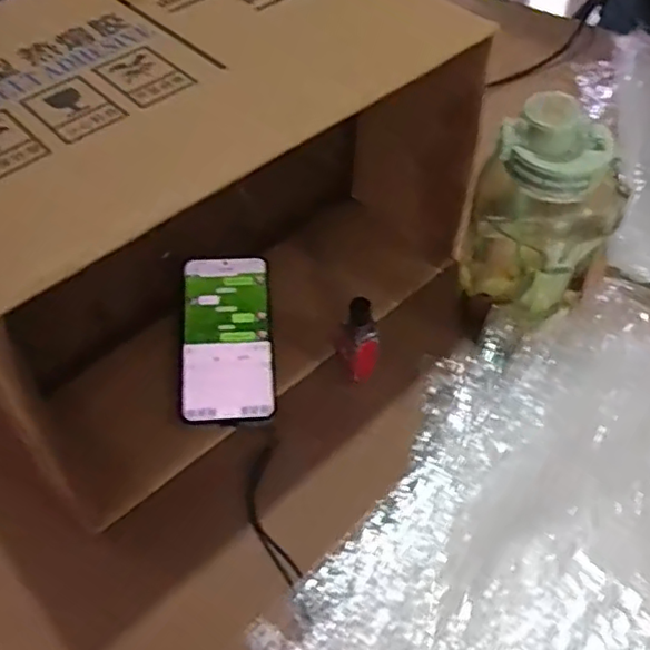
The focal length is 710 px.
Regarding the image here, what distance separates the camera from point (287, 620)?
1.556 ft

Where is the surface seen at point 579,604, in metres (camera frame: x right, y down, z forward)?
(0.161, 0.176, 0.451)

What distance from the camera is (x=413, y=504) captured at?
49.6 cm

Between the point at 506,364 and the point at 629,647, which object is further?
the point at 506,364

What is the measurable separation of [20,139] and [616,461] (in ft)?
1.47

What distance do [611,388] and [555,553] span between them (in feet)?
0.44

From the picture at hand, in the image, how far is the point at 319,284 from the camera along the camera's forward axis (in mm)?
631

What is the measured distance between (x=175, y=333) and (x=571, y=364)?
319 millimetres

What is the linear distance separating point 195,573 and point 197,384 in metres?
0.14

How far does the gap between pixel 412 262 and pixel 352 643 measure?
329mm

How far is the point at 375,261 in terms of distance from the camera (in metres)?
0.64

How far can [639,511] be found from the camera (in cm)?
48.6

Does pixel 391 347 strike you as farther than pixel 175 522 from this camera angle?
Yes

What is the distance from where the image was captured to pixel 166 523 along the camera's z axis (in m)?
0.53

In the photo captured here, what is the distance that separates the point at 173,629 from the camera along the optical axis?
1.575 feet

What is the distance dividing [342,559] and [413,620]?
0.06m

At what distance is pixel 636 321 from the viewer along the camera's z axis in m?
0.58

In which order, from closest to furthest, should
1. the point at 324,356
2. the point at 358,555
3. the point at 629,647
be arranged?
the point at 629,647
the point at 358,555
the point at 324,356

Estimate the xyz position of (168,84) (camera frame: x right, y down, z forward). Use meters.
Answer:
(-0.099, -0.154, 0.451)

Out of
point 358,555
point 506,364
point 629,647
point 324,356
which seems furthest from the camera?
point 324,356

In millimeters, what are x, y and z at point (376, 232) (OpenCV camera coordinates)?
(48, -86, 648)

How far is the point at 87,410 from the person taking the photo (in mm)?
553

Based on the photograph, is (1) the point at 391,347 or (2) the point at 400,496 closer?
(2) the point at 400,496
